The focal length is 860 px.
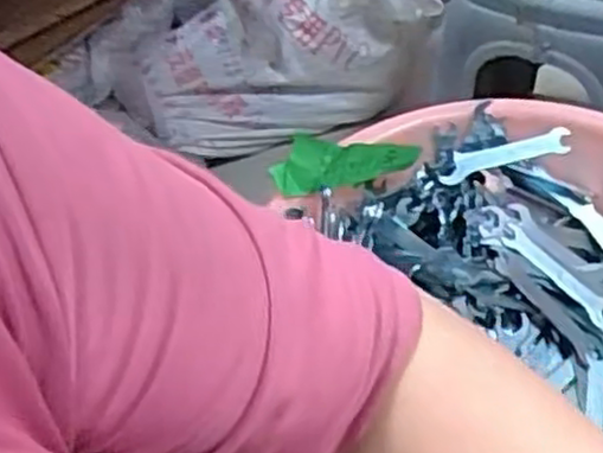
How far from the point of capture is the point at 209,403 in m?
0.257

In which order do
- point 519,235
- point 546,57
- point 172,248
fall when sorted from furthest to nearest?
point 546,57, point 519,235, point 172,248

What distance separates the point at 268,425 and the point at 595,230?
0.503 meters

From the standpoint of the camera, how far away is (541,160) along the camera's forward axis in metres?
0.702

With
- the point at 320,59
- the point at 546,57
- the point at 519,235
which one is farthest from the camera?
the point at 320,59

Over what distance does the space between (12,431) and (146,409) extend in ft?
0.149

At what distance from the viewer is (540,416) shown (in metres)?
0.289

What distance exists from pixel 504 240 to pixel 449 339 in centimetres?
38.6

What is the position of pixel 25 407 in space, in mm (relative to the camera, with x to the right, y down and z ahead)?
(-65, 42, 211)

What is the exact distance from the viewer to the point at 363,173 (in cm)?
69.8

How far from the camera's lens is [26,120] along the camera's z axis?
21.9 centimetres

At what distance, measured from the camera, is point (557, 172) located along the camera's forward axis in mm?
701

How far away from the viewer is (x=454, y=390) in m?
0.289

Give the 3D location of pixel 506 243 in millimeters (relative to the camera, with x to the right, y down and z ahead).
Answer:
(163, 14, 672)

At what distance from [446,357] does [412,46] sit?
1261 millimetres

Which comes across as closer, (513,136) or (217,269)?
(217,269)

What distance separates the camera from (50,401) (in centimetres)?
22.0

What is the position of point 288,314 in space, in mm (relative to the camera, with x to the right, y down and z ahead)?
(-4, 28, 272)

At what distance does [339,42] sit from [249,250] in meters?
1.218

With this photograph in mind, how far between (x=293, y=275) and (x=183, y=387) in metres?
0.052

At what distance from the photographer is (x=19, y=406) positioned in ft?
0.688

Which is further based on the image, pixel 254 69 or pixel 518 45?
pixel 254 69

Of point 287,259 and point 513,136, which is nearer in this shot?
point 287,259
